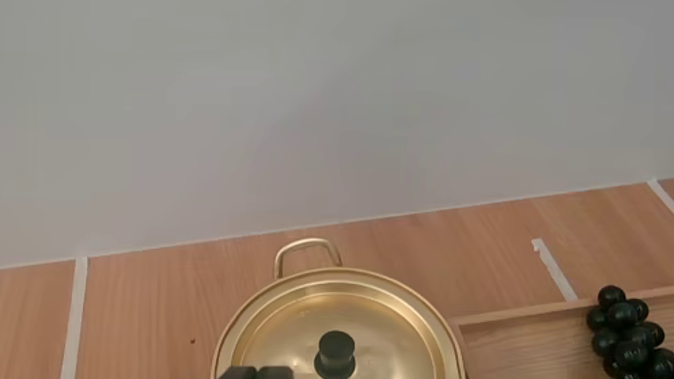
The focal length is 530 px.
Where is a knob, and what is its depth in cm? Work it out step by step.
Pixel: (336, 356)
Endpoints: (315, 356), (353, 356)
Size in pixels = 353 − 315 = 38 px
Actual size ≈ 2.5 cm
Depth = focal length × actual size / size in pixels = 530 × 2.5 / 38 = 34.9 cm
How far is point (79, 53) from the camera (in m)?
0.369
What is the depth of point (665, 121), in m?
0.523
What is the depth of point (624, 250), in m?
0.520
